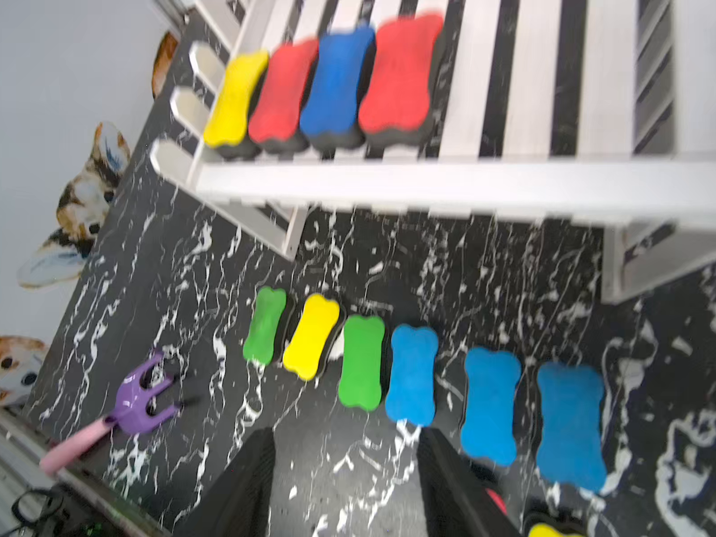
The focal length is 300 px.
* **point 27,176 depth value:** 17.9 in
* **distance point 540,76 to point 540,516:** 10.0 in
* **estimated depth of point 267,189:** 7.3 in
* **deeper of point 563,244 and point 540,516:** Point 563,244
